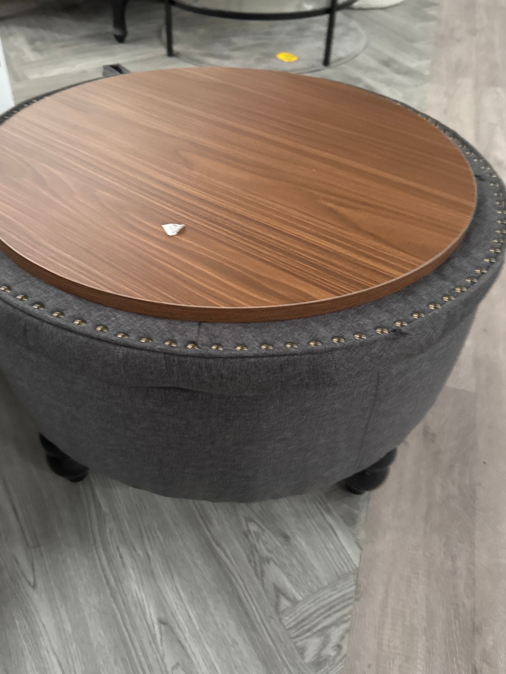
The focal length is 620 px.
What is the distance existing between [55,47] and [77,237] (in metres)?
2.13

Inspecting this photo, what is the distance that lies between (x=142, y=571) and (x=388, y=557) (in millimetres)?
388

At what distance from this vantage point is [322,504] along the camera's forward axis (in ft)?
3.52

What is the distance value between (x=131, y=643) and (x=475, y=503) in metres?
0.60

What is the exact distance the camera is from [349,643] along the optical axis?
918 millimetres

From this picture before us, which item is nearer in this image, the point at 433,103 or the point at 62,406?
the point at 62,406

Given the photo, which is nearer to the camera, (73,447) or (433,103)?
(73,447)

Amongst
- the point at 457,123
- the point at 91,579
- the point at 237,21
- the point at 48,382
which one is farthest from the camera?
the point at 237,21

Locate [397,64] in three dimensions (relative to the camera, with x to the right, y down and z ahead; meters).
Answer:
(0.58, -1.10, 2.48)

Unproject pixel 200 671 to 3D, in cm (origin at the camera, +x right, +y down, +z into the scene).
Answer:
(-7, 46, 87)

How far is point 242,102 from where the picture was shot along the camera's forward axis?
103 cm

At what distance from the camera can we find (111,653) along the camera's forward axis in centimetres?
88

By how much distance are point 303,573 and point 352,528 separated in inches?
4.5

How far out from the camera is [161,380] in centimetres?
68

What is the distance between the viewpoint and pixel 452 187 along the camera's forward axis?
85cm

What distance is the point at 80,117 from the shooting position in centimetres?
96

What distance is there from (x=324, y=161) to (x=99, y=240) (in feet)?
1.16

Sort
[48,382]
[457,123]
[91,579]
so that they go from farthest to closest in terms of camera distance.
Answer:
[457,123]
[91,579]
[48,382]

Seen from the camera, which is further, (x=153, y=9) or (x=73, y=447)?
(x=153, y=9)

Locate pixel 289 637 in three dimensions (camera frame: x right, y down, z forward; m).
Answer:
(0.05, 0.43, 0.92)

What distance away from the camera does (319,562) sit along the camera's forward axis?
1.00 m

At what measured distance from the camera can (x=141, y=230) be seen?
29.7 inches

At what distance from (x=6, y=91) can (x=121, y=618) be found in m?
1.18
